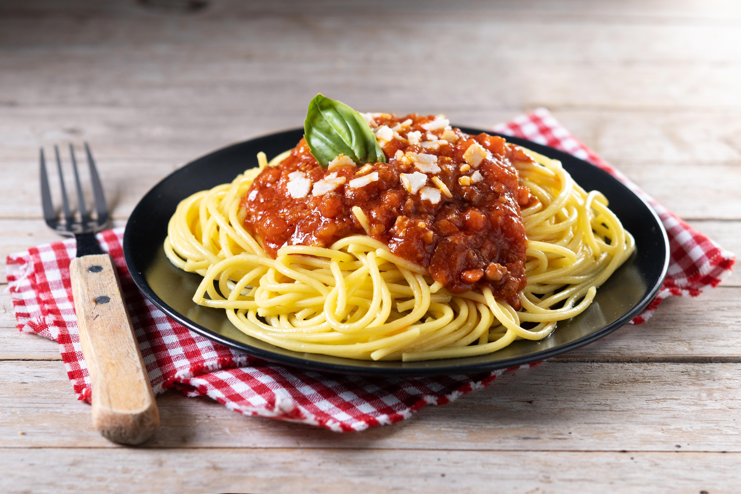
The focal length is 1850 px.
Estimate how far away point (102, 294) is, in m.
0.67
